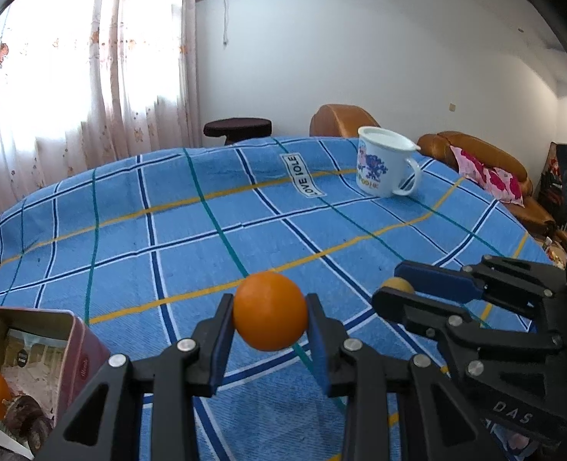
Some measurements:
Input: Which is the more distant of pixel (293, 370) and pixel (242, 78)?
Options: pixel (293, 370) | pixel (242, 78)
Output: pixel (242, 78)
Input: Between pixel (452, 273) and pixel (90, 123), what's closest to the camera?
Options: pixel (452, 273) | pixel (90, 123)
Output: pixel (452, 273)
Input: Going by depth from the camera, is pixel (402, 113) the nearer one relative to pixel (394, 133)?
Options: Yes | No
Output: No
